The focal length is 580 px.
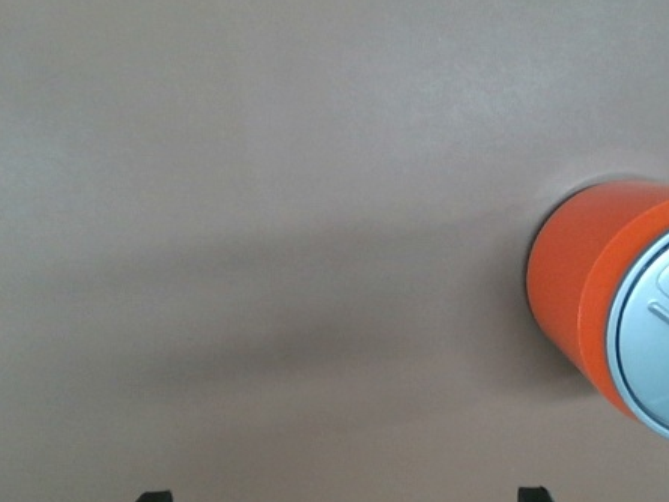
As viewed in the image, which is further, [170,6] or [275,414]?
[275,414]

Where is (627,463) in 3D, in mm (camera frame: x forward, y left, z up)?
(582, -313, -227)

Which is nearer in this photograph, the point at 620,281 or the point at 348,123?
the point at 620,281

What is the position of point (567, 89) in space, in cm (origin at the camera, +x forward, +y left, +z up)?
(53.0, -21.6, 15.0)

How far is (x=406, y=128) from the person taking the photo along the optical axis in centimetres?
55.3

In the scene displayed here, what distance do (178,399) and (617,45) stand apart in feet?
1.828

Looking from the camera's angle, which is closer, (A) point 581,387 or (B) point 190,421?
(A) point 581,387

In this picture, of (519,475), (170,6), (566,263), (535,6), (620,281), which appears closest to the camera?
(620,281)

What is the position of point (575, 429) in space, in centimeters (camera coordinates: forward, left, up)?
(58.3, -25.3, -18.8)

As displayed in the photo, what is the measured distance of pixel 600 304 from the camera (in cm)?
37.8

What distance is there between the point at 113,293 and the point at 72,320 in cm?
5.5

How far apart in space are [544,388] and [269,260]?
311 millimetres

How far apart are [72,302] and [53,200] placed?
105mm

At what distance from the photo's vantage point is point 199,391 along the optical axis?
0.622 meters

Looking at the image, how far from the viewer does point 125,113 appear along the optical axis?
58.2 centimetres

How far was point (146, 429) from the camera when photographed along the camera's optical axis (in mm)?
636

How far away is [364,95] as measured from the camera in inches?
21.76

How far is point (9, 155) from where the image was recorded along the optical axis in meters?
0.602

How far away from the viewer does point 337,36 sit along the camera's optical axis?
0.547 meters

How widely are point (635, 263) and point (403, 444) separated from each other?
1.114 ft

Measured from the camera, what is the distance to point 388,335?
1.933 feet

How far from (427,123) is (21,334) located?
471 mm

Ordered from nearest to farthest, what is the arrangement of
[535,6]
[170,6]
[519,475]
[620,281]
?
1. [620,281]
2. [535,6]
3. [170,6]
4. [519,475]
